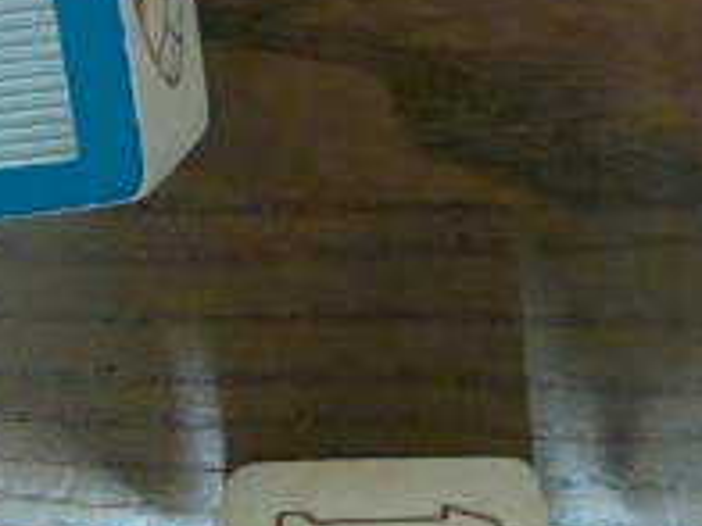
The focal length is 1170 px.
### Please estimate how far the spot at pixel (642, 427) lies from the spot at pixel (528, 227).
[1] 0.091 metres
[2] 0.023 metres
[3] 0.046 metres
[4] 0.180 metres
2

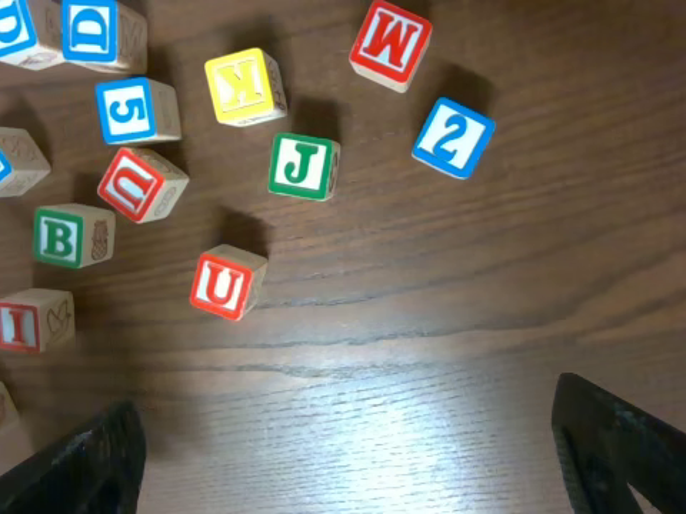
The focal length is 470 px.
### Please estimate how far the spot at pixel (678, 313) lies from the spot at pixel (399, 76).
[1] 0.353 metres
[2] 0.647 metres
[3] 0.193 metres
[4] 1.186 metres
3

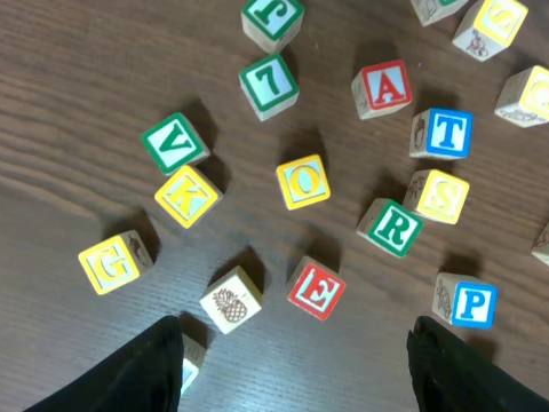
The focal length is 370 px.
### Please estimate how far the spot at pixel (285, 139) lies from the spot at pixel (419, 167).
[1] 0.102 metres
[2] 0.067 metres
1

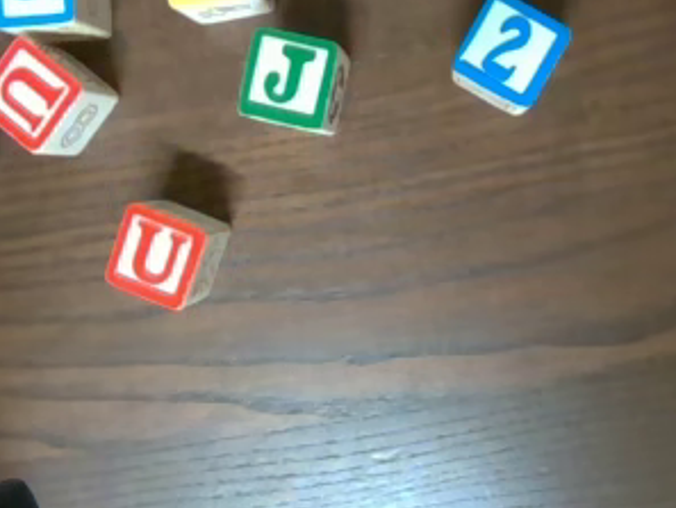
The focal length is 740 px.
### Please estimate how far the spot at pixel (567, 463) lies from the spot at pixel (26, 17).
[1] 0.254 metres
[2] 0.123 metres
1

